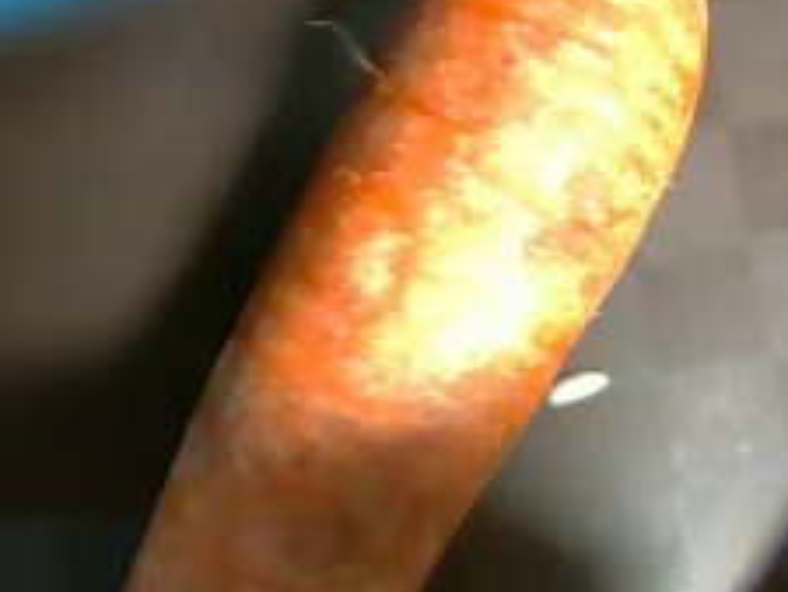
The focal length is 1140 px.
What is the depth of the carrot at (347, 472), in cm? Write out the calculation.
Actual size ~ 2.4 cm
Endpoints: (209, 391), (451, 533)
Size in pixels = sqrt((451 - 209)**2 + (533 - 391)**2) = 281 px
Distance = focal length * actual size / size in pixels = 1140 * 2.4 / 281 = 9.7 cm
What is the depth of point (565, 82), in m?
0.090
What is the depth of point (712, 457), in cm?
12.2
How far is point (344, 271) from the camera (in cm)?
9.3
